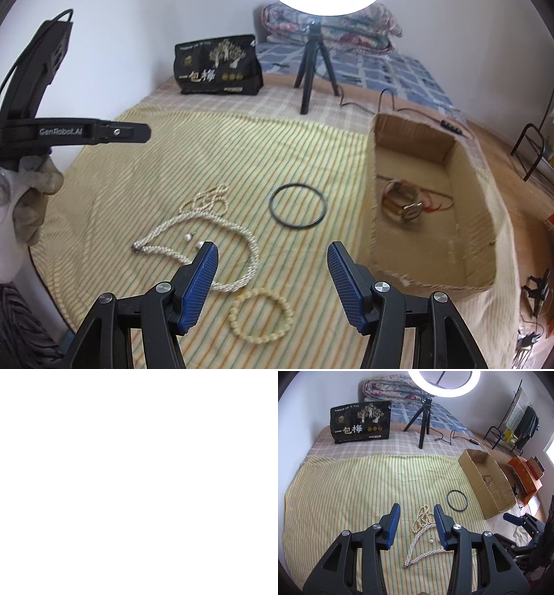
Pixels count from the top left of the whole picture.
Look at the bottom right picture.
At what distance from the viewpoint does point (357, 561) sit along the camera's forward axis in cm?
14.0

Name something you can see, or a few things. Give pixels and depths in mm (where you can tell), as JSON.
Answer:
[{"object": "twisted pearl necklace", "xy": [412, 545]}, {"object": "striped cloth", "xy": [347, 491], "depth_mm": 221}]

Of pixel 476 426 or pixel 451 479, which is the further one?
pixel 476 426

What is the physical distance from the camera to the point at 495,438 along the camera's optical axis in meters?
1.797

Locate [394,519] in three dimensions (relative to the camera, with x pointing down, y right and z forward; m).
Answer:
(0.037, -0.021, 0.094)

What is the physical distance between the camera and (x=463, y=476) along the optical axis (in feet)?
1.143

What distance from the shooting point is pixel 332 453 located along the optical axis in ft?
0.912

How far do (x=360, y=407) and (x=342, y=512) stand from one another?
33.4 cm

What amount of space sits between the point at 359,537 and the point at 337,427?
392 millimetres

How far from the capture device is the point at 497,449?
1.631 m

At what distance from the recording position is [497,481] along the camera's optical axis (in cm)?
35.8

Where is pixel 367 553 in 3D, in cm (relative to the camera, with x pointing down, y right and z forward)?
(4.5, -3.0, 4.8)

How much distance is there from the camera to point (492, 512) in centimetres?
23.8

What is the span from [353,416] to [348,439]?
90 millimetres

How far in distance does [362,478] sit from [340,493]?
75 mm

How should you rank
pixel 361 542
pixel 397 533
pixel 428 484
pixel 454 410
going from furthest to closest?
pixel 454 410 → pixel 428 484 → pixel 397 533 → pixel 361 542

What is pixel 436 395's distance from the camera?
0.282m

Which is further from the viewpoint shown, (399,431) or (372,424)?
(399,431)
